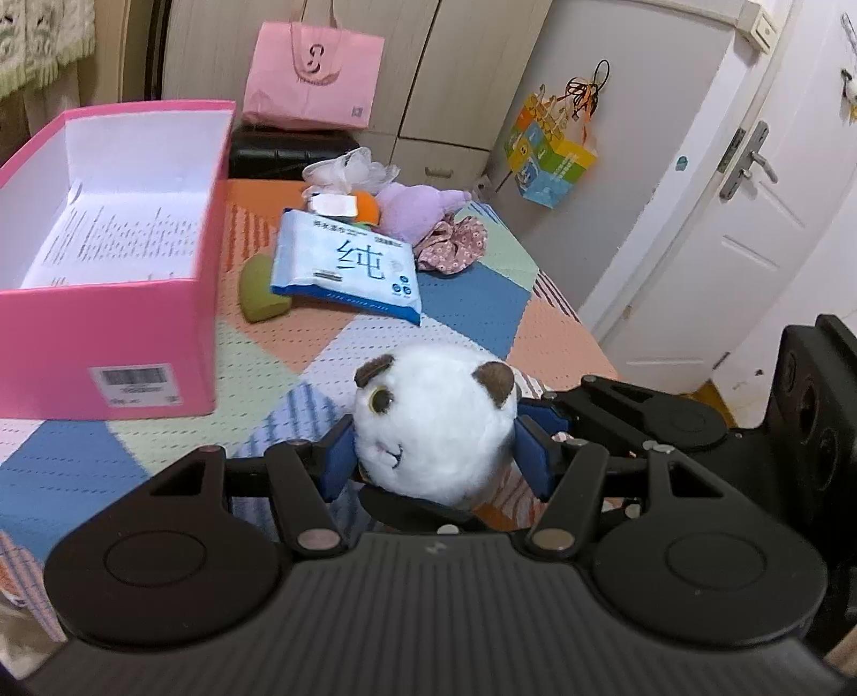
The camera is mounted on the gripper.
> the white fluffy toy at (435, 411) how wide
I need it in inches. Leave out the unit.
2.4
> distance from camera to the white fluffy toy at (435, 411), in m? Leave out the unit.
0.138
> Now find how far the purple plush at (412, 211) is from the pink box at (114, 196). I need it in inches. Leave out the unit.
13.4
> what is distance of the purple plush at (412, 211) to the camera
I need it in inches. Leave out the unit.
14.9
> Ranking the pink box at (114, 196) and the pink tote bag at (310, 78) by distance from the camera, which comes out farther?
pink tote bag
